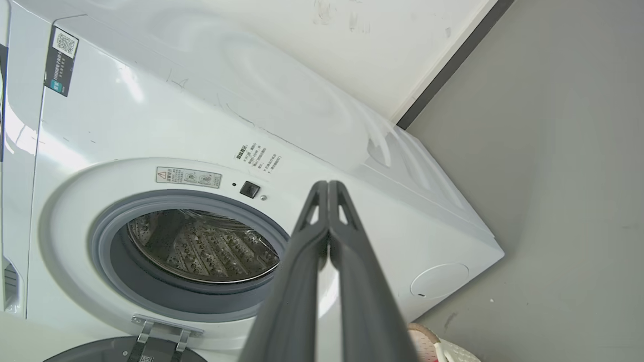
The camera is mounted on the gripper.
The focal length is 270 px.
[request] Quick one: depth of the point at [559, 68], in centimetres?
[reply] 56.3 cm
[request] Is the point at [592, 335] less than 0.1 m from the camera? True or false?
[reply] False
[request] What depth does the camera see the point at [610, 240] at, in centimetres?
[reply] 38.6 cm
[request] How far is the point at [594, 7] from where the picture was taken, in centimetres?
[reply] 53.8 cm
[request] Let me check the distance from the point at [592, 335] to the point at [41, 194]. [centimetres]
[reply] 77.4 cm
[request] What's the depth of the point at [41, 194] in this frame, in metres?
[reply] 0.348 m
